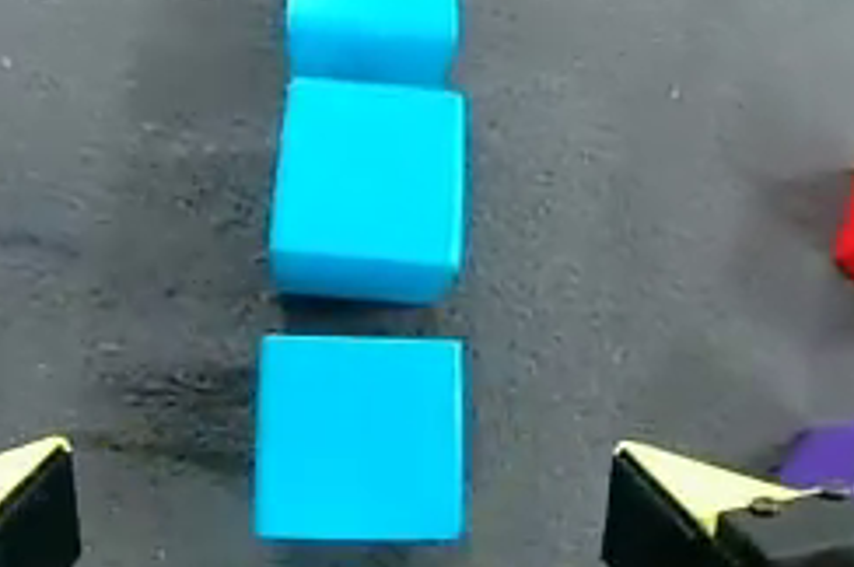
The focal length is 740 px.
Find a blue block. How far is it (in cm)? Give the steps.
Location: (362, 414)
Edges: (257, 439), (463, 439)
Span in the image = 463 - 257 = 206 px
Actual span ≈ 3.0 cm
Depth = focal length * actual span / span in the image = 740 * 3.0 / 206 = 10.8 cm
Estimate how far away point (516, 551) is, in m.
0.123
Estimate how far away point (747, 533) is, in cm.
6.5
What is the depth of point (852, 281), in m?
0.144
